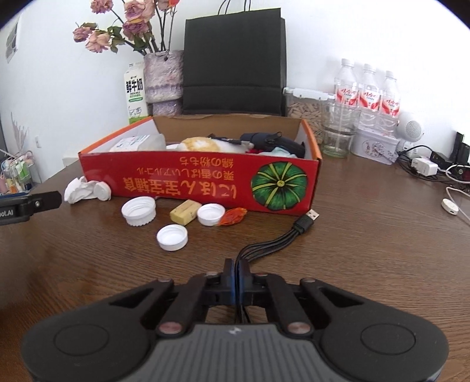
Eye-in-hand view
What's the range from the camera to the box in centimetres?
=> 24.2
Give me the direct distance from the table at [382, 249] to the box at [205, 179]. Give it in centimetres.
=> 21.3
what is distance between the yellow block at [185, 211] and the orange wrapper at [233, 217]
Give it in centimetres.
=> 5.4
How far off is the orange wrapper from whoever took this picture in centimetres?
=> 23.4
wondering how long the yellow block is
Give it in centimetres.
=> 3.8
